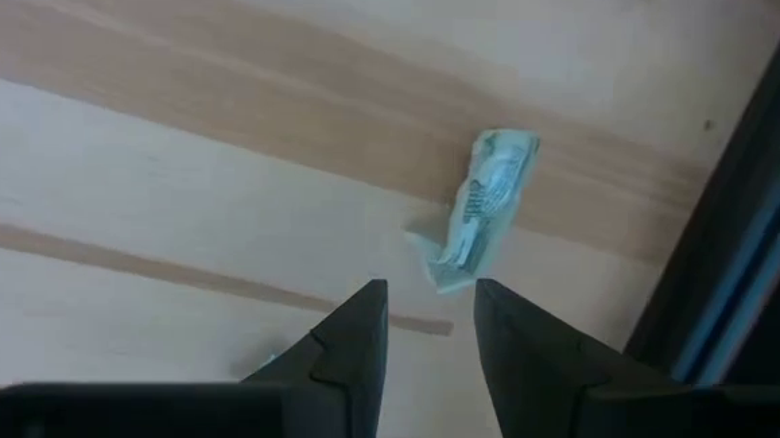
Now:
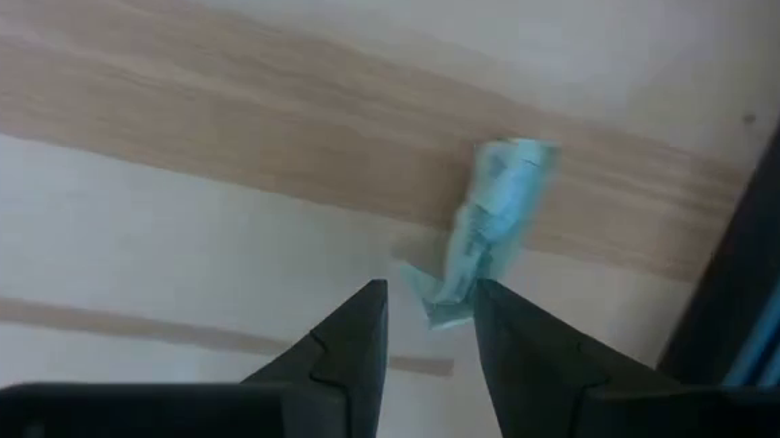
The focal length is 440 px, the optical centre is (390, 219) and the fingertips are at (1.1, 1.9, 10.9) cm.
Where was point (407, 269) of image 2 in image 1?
[413, 238]
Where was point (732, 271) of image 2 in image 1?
[693, 256]
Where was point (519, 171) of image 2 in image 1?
[509, 155]
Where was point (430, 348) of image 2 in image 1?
[433, 310]
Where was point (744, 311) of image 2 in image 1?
[702, 291]
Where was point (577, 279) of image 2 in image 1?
[560, 257]
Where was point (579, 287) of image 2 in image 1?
[563, 264]
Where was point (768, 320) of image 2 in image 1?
[721, 299]
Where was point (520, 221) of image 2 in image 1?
[511, 200]
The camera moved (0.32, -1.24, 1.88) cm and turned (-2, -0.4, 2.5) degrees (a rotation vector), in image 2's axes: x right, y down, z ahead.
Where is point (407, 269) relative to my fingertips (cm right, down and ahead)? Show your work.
Match in image 1: (413, 238)
Lens distortion: small
Without the rotation = (413, 238) rotated by (2, 0.4, -2.5) degrees = (417, 222)
Parallax in y = 222 - 269 = -47 px
Pixels from centre = 222 - 219 = 3 px
Depth = (focal length * move down - pixels from centre * move ahead) / parallax = (440 * (-1.24) - 3 * 1.88) / (-47) = (-545.6 - 5.64) / (-47) = -551.24 / (-47) = 11.7 cm
Right of the camera = (x - centre x) * depth / focal length = (407 - 390) * 11.7 / 440 = 0.5 cm
Down from the camera = (y - centre y) * depth / focal length = (269 - 219) * 11.7 / 440 = 1.3 cm
From the fingertips = (right, down, depth) - fingertips = (0.5, 1.3, 11.7) - (1.1, 1.9, 10.9) = (-0.6, -0.6, 0.8) cm
Between the fingers? maybe
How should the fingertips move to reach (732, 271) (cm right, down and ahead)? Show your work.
Match in image 1: (693, 256)
Lens distortion: small
Without the rotation = (693, 256) rotated by (2, 0.4, -2.5) degrees = (698, 227)
Parallax in y = 227 - 271 = -44 px
Pixels from centre = 227 - 219 = 8 px
Depth = (focal length * move down - pixels from centre * move ahead) / parallax = (440 * (-1.24) - 8 * 1.88) / (-44) = (-545.6 - 15.04) / (-44) = -560.64 / (-44) = 12.7 cm
Right of the camera: about 10.0 cm
Down from the camera: about 1.5 cm
From the fingertips = (right, down, depth) - fingertips = (10.0, 1.5, 12.7) - (1.1, 1.9, 10.9) = (8.9, -0.4, 1.8) cm
Between the fingers? no
